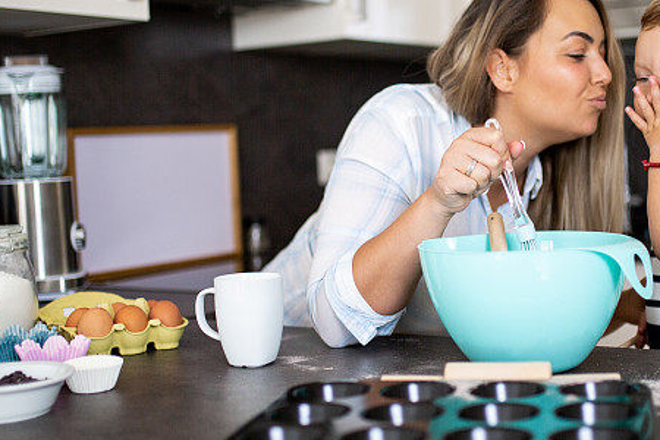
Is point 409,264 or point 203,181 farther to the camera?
point 203,181

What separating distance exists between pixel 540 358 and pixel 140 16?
118 cm

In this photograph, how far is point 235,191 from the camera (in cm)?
267

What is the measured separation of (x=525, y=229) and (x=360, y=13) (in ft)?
4.55

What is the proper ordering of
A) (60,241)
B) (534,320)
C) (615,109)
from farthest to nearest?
(60,241) → (615,109) → (534,320)

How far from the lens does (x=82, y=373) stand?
1.08 meters

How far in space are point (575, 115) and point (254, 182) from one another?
1333 millimetres

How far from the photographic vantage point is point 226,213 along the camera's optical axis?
265 centimetres

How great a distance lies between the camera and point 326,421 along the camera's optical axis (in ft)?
2.66

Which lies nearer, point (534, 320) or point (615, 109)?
point (534, 320)

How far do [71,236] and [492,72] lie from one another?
865 mm

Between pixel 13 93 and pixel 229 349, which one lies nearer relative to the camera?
pixel 229 349

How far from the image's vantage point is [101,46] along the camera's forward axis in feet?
7.56

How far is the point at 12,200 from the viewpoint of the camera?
74.5 inches

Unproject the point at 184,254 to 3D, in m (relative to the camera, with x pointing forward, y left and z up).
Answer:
(2.53, 0.36, -0.09)

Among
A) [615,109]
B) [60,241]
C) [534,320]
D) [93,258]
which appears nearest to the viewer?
[534,320]

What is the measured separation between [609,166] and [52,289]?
41.0 inches

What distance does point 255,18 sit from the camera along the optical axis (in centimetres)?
258

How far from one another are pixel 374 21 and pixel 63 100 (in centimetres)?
82

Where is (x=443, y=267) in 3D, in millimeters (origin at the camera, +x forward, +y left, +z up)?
(1029, -118, -50)

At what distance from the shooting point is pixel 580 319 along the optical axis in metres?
1.00

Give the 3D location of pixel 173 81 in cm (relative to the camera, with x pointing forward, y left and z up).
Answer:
(249, 38, 34)

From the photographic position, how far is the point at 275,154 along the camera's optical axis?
280cm
